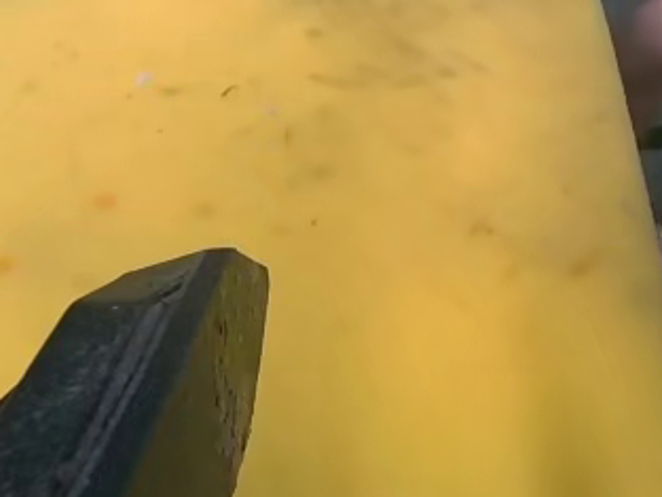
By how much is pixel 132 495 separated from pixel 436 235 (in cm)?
16.0

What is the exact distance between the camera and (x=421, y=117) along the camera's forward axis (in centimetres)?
25.4

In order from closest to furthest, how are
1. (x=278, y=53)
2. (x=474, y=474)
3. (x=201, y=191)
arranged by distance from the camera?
(x=474, y=474), (x=201, y=191), (x=278, y=53)

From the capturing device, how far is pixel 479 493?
0.166 meters

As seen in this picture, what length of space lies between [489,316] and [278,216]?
61 mm

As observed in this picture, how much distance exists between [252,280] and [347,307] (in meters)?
0.101

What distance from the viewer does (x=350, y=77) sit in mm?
268

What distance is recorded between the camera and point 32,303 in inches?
7.74

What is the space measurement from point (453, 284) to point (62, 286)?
91 millimetres

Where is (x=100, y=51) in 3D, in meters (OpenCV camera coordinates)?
(-0.072, -0.062, 0.271)

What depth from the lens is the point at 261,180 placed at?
23.0 centimetres

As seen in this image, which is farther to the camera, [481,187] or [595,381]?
[481,187]

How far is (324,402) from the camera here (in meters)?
0.180

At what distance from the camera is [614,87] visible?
27.2cm

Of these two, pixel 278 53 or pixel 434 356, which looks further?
pixel 278 53

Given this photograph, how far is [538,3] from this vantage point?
31.1 centimetres

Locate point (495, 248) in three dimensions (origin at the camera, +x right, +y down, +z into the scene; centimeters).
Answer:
(4.3, 0.0, 21.5)

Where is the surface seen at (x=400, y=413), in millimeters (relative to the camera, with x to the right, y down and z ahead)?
(15, 35, 179)

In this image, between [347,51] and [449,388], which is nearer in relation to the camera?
[449,388]

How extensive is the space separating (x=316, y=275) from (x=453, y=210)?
0.045m

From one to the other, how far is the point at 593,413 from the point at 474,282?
0.145 feet

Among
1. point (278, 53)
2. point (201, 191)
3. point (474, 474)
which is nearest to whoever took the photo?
point (474, 474)

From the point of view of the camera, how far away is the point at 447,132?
249 mm
